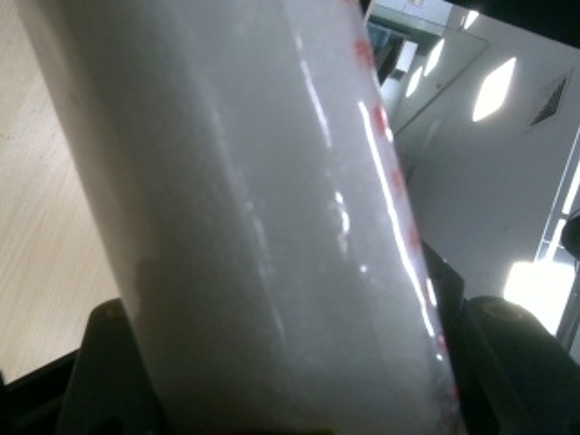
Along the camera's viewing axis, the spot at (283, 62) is 5.6 cm out.
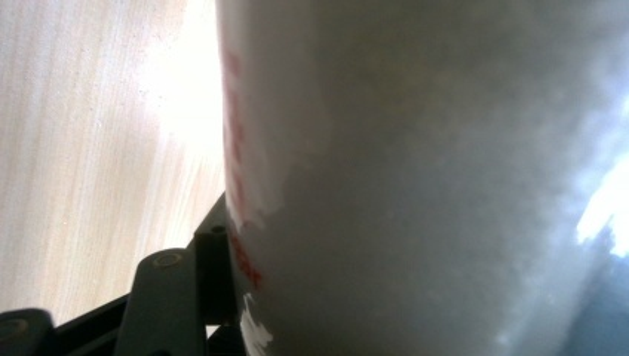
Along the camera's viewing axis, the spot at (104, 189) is 17.6 cm out.
